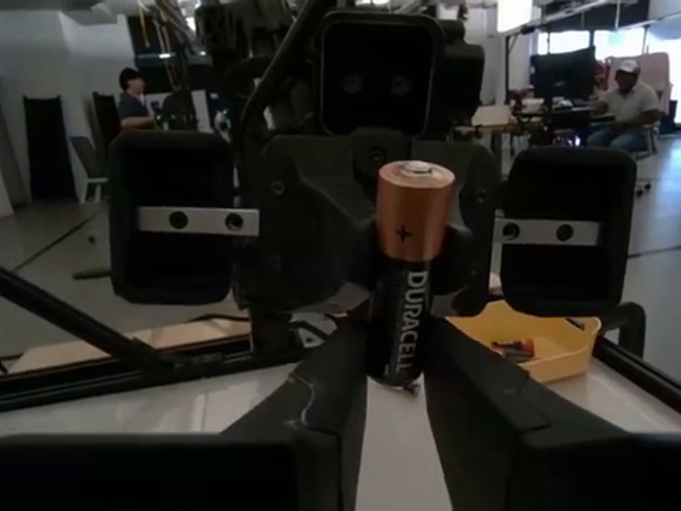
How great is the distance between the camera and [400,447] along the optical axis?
42.7cm

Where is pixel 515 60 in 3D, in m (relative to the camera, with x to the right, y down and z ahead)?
(1.958, -2.179, 5.107)

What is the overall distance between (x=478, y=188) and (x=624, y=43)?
5.975m

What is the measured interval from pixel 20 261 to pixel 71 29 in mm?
2877

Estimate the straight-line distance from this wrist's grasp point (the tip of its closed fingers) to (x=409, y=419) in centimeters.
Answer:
39.0

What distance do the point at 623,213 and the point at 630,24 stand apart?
19.581ft

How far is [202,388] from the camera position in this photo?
553mm

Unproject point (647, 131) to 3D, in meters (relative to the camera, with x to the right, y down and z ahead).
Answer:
(3.066, -1.239, 4.523)

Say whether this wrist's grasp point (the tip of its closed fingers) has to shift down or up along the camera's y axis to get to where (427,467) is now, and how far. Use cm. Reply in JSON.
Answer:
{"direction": "down", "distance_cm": 16.7}

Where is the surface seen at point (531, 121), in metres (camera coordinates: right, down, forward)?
(1.891, -1.328, 4.532)

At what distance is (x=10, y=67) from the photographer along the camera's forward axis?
16.645 feet

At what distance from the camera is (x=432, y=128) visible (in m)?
0.193

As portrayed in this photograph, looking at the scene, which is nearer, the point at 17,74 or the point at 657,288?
the point at 657,288

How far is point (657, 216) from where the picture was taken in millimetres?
3910

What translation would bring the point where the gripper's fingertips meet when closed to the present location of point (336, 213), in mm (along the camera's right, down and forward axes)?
(-13, -30, 13)

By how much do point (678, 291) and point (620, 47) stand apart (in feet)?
11.567

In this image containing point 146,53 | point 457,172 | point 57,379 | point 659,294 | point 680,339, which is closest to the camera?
point 457,172

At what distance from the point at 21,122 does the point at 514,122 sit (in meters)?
5.379

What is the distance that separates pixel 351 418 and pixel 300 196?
8.9 centimetres

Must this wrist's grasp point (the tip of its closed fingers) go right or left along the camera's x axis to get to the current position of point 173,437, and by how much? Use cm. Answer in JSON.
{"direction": "left", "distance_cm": 2.5}

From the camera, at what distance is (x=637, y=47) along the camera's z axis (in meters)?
4.816

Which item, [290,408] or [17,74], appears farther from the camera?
[17,74]

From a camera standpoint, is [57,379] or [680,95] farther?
[680,95]

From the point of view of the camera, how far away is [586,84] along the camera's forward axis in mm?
4140

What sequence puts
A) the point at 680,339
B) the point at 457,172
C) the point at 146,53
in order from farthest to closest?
the point at 146,53
the point at 680,339
the point at 457,172

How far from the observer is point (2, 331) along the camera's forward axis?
261.2 cm

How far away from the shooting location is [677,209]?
13.227ft
